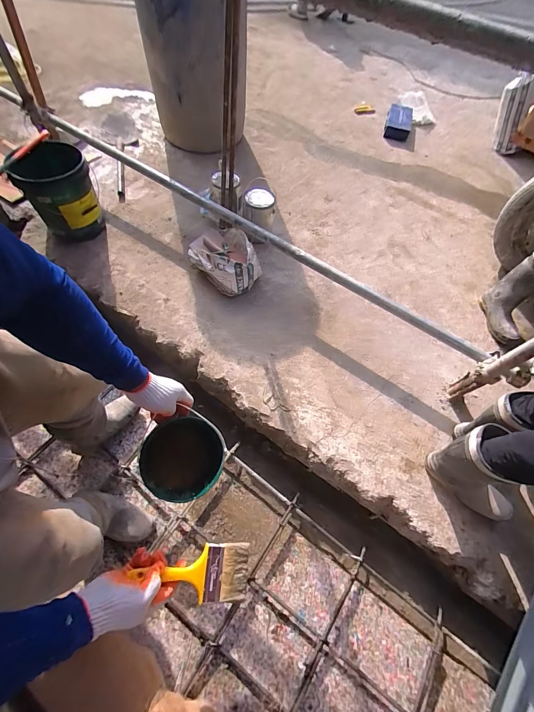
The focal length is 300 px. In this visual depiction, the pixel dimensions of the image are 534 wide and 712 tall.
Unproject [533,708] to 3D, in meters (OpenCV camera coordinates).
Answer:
(0.687, 0.907, 0.780)

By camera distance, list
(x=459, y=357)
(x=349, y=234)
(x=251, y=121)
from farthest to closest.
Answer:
1. (x=251, y=121)
2. (x=349, y=234)
3. (x=459, y=357)

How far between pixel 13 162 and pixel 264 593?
68.15 inches

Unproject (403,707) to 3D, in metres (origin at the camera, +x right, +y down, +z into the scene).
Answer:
(0.398, 1.022, 0.881)

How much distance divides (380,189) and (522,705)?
86.12 inches

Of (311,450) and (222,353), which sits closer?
(311,450)

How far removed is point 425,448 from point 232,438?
745 mm

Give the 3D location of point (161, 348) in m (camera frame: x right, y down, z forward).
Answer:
(-0.434, -0.031, 1.250)

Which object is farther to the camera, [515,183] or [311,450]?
[515,183]

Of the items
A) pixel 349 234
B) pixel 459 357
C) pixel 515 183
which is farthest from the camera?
pixel 515 183

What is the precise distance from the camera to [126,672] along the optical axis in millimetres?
786

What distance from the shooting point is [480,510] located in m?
1.005

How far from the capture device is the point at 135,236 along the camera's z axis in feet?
4.635

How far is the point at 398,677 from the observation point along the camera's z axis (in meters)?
0.924

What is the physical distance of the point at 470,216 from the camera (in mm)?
1833

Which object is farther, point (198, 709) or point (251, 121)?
point (251, 121)

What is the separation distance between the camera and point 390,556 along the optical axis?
3.591ft

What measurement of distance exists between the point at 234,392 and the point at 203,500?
41.4 cm

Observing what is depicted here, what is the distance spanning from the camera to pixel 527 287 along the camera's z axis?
1264 millimetres

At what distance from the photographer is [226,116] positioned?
1024 mm

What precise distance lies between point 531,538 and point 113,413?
1.501 m

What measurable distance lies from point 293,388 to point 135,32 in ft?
7.545

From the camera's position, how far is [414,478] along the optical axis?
1.070 meters
